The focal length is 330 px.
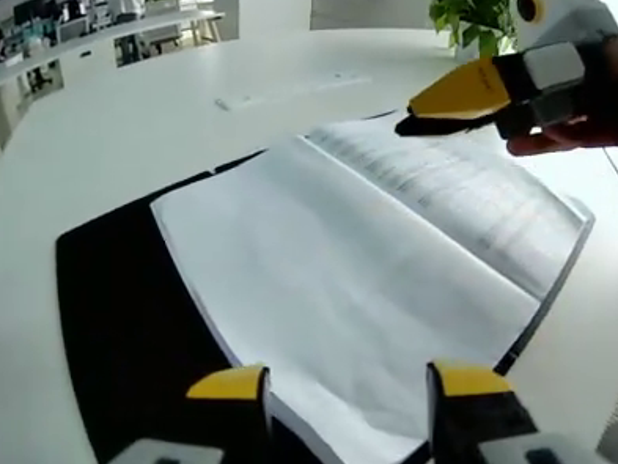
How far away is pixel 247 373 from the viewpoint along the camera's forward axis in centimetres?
10.3

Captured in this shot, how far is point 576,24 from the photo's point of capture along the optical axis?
0.12m

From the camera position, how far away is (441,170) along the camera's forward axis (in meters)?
0.32

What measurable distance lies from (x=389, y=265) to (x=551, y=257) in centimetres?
14.6

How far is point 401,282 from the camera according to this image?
0.22m

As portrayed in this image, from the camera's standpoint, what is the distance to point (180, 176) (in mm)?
333

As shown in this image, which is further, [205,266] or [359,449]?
[205,266]

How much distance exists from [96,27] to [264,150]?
15.218 ft

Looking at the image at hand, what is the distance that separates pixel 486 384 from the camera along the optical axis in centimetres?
8.3

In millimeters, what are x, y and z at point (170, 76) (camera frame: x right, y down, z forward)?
(-319, -339, 639)

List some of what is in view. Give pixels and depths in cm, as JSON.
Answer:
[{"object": "printed page", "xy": [467, 192], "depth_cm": 29.0}]

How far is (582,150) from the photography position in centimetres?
40.9

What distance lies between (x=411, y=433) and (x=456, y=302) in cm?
9.6

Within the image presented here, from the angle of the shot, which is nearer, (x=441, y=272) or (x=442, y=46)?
(x=441, y=272)

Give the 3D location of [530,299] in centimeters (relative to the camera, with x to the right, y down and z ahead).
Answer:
(15.9, 5.2, 19.9)

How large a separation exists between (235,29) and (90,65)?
1.32 m

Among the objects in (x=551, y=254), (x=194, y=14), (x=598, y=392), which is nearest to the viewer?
(x=598, y=392)

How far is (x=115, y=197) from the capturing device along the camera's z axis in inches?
12.23
